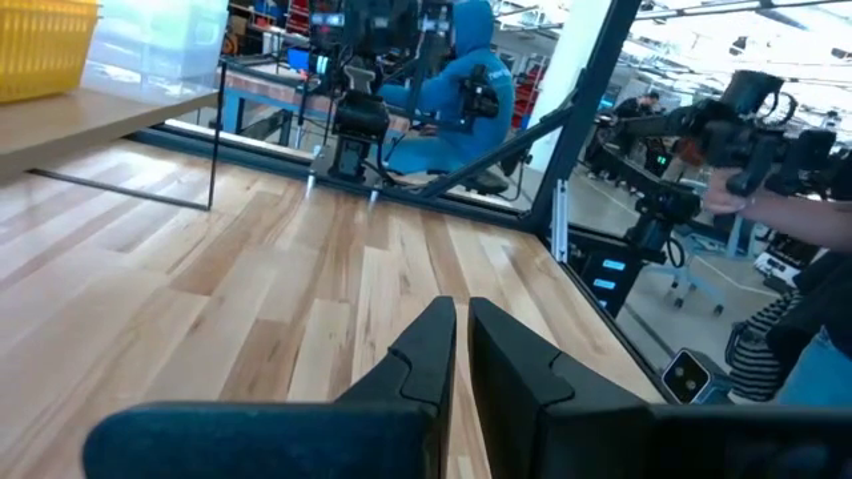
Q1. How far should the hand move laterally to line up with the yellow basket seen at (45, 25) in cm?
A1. left: 25.5cm

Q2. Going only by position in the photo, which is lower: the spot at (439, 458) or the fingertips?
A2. the spot at (439, 458)

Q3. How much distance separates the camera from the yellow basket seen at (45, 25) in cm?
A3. approximately 27.2cm

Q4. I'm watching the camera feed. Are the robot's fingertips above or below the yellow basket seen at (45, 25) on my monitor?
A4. below

